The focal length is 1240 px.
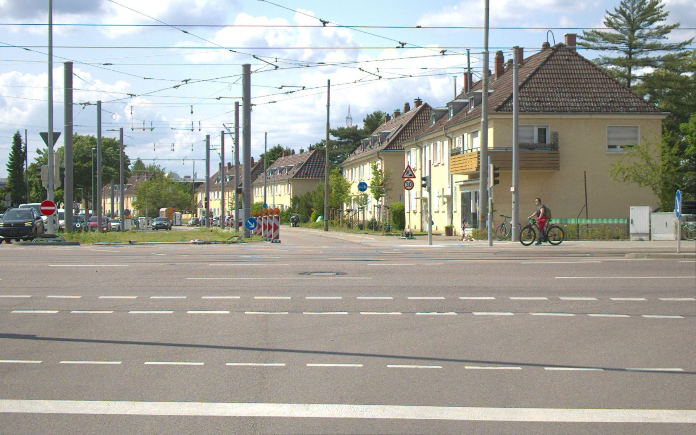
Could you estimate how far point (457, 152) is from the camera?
74.8 metres

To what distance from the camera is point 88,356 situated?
1153 cm

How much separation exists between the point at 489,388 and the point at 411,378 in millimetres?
735

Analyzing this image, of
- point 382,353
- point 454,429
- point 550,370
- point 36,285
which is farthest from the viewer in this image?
point 36,285

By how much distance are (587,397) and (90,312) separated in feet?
24.4

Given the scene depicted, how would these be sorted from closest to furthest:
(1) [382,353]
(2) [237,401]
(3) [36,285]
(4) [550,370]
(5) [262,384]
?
1. (2) [237,401]
2. (5) [262,384]
3. (4) [550,370]
4. (1) [382,353]
5. (3) [36,285]

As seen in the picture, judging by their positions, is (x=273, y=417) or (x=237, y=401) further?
(x=237, y=401)

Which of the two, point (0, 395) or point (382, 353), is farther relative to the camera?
point (382, 353)

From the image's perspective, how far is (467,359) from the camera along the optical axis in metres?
11.7

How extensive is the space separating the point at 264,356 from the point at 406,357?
1.33 meters

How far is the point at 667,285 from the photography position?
19.0 metres

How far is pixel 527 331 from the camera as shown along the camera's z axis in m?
13.8

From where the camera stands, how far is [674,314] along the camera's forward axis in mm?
15795

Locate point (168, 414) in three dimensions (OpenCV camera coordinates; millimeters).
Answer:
(-1240, 1400, 8690)

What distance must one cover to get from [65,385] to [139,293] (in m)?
7.84

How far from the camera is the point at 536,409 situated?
917cm

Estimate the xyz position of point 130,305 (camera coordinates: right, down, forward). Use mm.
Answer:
(-2778, 1184, 16041)

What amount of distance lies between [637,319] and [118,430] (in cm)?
875

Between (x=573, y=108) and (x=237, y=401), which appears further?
(x=573, y=108)

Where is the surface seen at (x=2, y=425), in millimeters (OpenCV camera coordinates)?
(-2237, 1374, 8102)

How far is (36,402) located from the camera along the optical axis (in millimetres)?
8985

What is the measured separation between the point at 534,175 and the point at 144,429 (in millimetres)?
56144

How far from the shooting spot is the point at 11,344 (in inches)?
479
